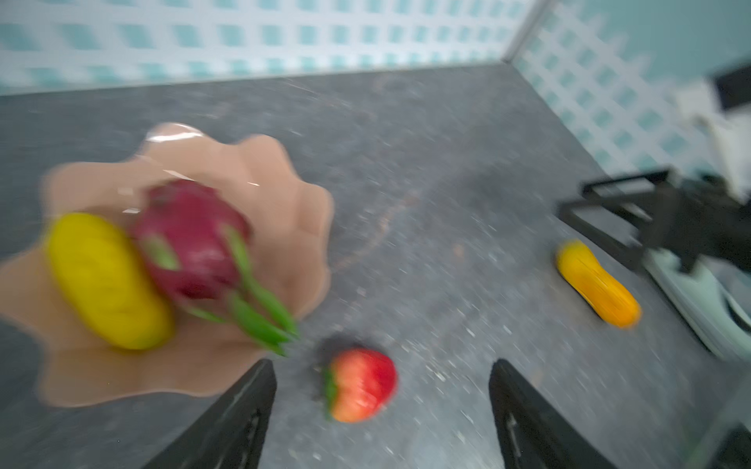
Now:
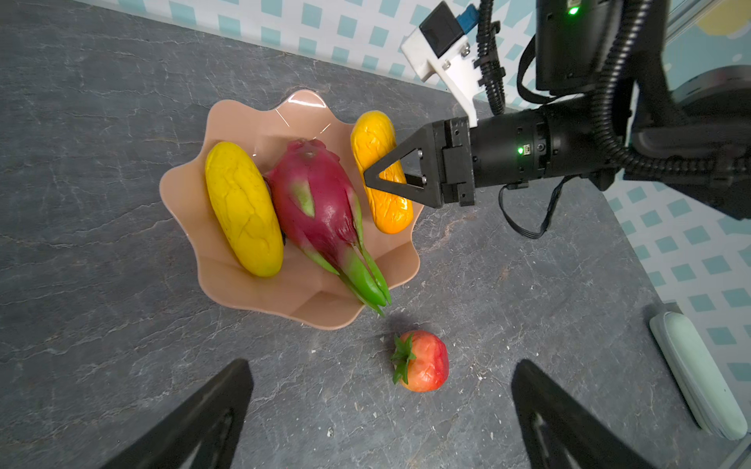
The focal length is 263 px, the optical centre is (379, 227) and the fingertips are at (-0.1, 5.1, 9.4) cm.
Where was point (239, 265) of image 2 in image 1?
[110, 345]
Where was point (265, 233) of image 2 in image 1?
[128, 303]
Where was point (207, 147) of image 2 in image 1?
[50, 225]
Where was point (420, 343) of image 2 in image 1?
[346, 369]
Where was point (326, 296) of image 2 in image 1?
[228, 346]
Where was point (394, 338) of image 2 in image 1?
[326, 365]
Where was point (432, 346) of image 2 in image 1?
[360, 368]
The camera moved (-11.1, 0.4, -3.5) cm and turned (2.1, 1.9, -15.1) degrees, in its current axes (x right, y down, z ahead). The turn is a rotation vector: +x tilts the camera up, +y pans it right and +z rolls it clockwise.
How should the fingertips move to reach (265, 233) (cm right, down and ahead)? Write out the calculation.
Match in image 1: (128, 303)
Lens distortion: small
Corrected for the turn = (128, 303) rotated by (-2.1, -1.9, 15.1) degrees = (96, 244)
Disparity in x = 96 - 265 = -169 px
Pixels from centre = 96 - 379 = -283 px
Depth = (focal length × move right - pixels from centre × move ahead) / disparity = (263 × (-11.1) - (-283) × (-3.5)) / (-169) = (-2919.3 - 990.5) / (-169) = -3909.8 / (-169) = 23.1 cm
Right of the camera = (x - centre x) × depth / focal length = (265 - 379) × 23.1 / 263 = -10.0 cm
Down from the camera = (y - centre y) × depth / focal length = (233 - 227) × 23.1 / 263 = 0.5 cm
Offset = (right, down, depth) - fingertips = (-10.0, 0.5, 23.1) - (-0.1, 5.1, 9.4) = (-9.9, -4.6, 13.7) cm
Between the fingers? no
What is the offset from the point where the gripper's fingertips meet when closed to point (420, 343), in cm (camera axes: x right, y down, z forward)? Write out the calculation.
Match in image 1: (346, 369)
Lens distortion: small
Corrected for the turn = (346, 369) rotated by (-2.1, -1.9, 15.1) degrees = (298, 368)
Disparity in x = 298 - 420 = -122 px
Pixels from centre = 298 - 379 = -81 px
Depth = (focal length × move right - pixels from centre × move ahead) / disparity = (263 × (-11.1) - (-81) × (-3.5)) / (-122) = (-2919.3 - 283.5) / (-122) = -3202.8 / (-122) = 26.3 cm
Right of the camera ≈ 4.1 cm
Down from the camera ≈ 10.9 cm
Offset = (right, down, depth) - fingertips = (4.1, 10.9, 26.3) - (-0.1, 5.1, 9.4) = (4.2, 5.8, 16.9) cm
Between the fingers? no
